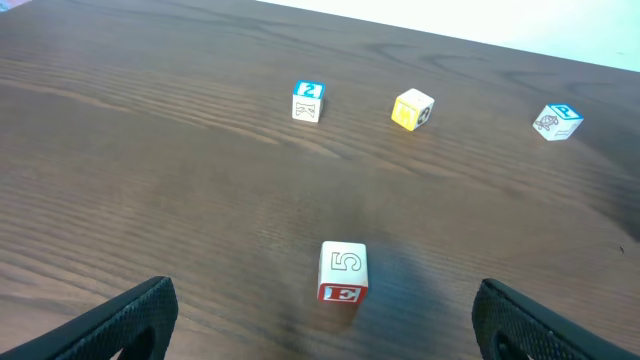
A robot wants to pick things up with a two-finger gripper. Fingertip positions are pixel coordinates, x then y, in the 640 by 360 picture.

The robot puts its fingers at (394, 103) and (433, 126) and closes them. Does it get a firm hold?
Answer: Yes

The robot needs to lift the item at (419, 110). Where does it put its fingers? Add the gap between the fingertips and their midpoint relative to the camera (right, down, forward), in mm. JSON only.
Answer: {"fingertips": [[391, 105], [430, 128]], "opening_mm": 53, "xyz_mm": [98, -71, 362]}

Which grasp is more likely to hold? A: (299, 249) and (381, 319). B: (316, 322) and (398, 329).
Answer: A

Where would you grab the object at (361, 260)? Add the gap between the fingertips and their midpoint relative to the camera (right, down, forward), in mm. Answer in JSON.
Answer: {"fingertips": [[301, 277], [375, 281]], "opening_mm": 52, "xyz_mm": [12, 68, 225]}

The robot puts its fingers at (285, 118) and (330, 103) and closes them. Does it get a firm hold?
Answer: Yes

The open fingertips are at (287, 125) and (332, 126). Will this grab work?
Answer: No

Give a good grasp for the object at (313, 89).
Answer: [[286, 109], [328, 110]]

